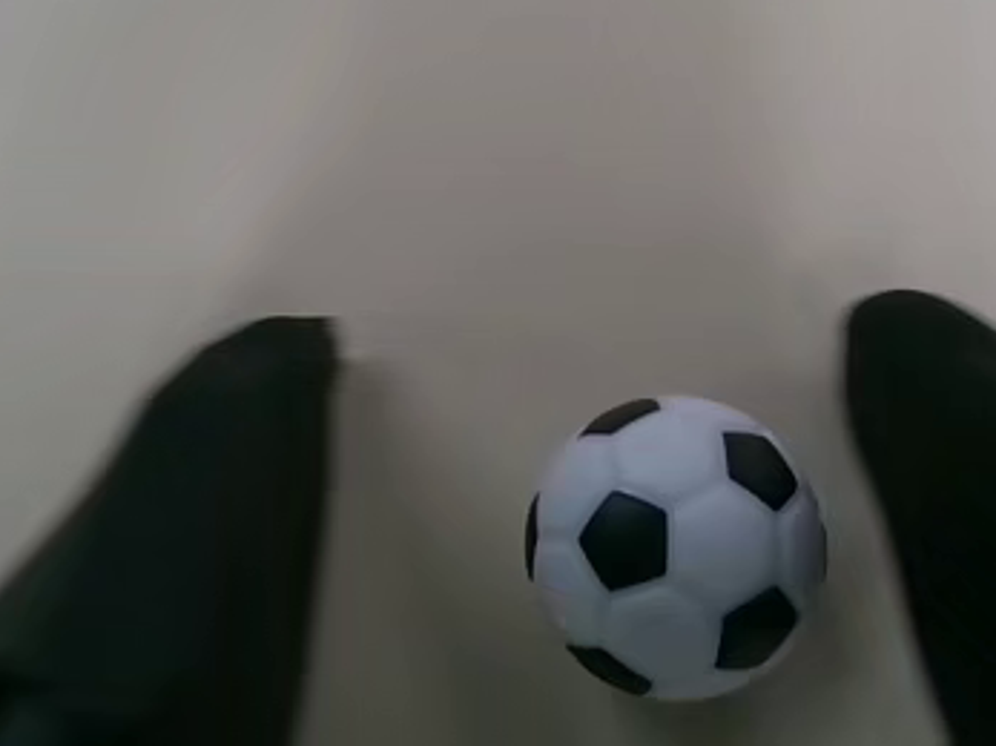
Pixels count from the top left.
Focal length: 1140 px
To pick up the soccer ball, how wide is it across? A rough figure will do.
around 2 centimeters

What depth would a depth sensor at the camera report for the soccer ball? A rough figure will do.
around 8 centimeters

